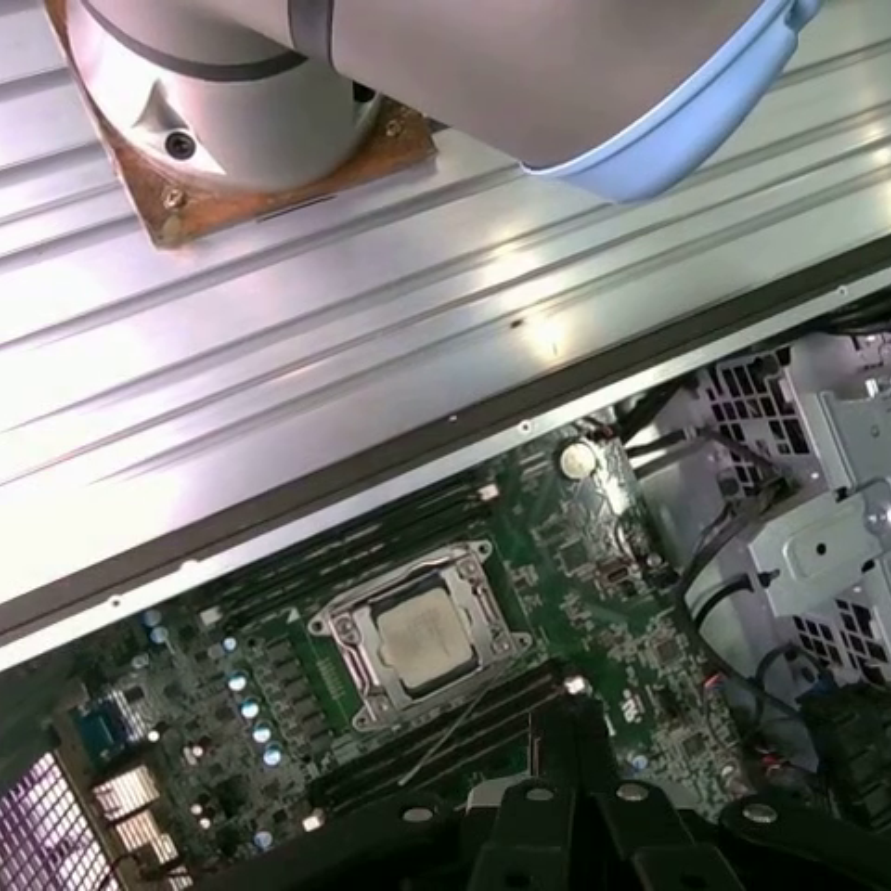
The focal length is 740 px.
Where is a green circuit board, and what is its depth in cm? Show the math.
Pixel: (216, 700)
Opposite edges: (152, 815), (669, 608)
Apparent span = √((669 - 152)² + (815 - 608)²) = 557 px
Real span ≈ 28.1 cm
Depth = focal length · real span / apparent span = 740 · 28.1 / 557 = 37.3 cm
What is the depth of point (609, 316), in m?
0.44
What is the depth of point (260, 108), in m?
0.32
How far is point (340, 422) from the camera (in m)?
0.40
